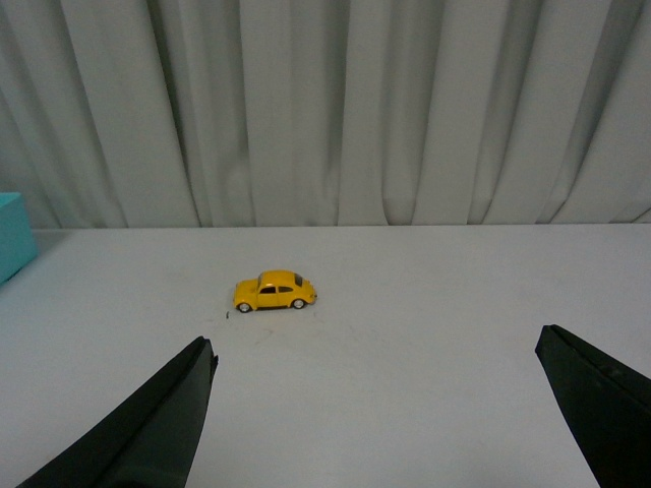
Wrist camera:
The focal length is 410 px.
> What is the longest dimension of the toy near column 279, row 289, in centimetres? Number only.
9.6
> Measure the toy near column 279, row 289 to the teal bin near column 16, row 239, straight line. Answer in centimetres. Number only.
40.0
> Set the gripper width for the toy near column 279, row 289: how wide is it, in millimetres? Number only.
46
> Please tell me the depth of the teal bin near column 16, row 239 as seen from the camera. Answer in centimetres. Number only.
57.1
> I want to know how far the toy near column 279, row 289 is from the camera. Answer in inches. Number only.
19.0
